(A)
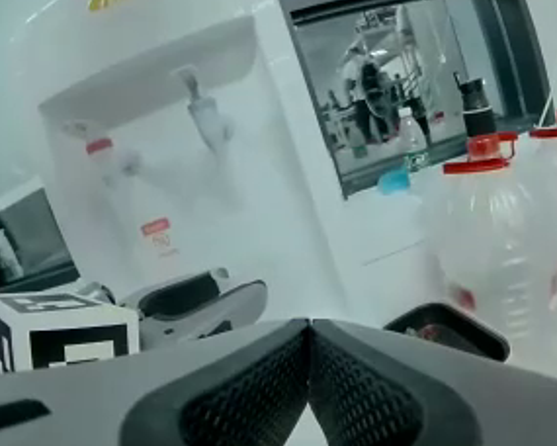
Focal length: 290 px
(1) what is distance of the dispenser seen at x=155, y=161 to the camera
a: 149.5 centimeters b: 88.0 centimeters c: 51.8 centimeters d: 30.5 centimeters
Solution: d
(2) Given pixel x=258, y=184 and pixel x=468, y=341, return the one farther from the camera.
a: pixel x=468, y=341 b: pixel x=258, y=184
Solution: a
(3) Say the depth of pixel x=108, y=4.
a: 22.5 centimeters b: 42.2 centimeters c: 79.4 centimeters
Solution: a
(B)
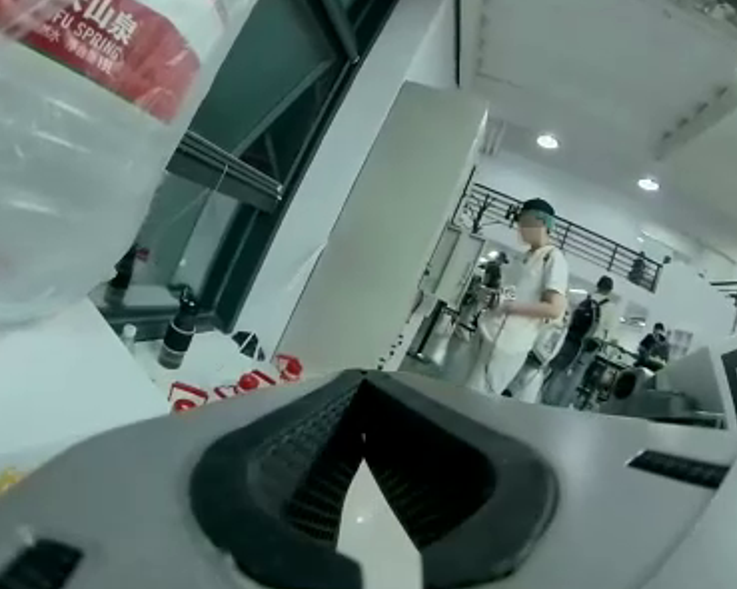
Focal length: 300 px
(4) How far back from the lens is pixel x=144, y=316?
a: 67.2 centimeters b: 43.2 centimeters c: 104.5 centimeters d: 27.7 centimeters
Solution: c
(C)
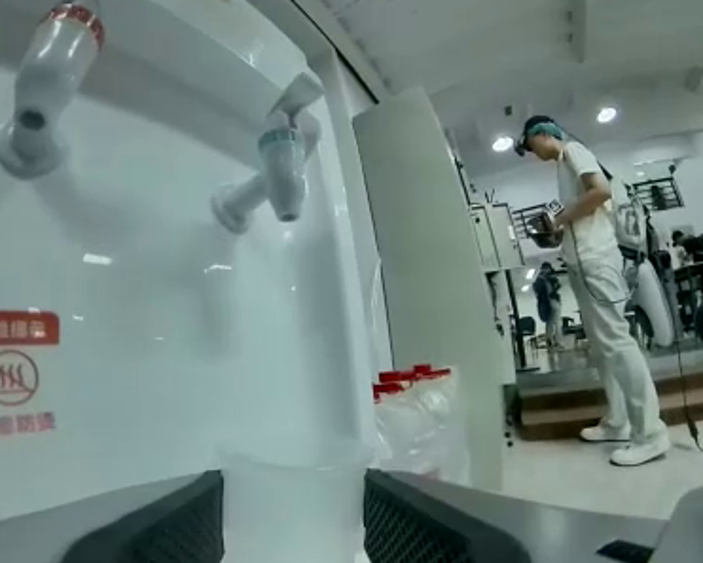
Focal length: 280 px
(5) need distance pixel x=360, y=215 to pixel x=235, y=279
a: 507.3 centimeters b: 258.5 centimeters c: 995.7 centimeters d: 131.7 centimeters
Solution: d
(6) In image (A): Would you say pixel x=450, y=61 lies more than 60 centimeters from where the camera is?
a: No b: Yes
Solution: b
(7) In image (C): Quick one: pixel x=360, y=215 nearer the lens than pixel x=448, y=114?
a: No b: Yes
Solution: b
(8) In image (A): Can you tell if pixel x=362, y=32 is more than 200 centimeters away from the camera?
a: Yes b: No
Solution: b
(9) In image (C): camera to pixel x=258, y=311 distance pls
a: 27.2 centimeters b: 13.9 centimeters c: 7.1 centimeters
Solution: b
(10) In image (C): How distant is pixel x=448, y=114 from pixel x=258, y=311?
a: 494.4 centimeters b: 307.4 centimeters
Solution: b
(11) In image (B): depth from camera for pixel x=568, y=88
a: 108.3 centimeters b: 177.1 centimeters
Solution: b
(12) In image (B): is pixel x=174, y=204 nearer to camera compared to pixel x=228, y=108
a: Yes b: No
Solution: b
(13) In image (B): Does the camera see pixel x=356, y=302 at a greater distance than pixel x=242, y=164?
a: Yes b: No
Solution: a
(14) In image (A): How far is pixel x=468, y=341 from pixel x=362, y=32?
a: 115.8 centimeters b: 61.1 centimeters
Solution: a
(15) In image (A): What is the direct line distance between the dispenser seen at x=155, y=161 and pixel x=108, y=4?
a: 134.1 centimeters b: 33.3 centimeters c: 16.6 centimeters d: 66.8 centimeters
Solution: c
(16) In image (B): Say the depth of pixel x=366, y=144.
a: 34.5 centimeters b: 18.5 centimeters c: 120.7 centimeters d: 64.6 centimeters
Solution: c
